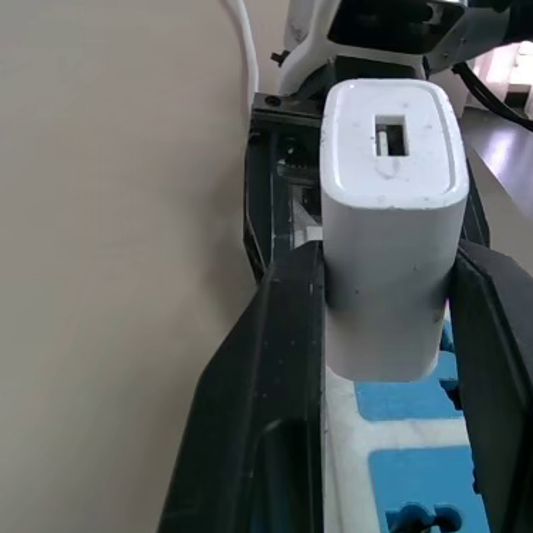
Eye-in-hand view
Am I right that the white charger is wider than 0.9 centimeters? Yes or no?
Yes
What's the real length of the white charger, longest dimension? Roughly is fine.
Looks like 6 centimeters.
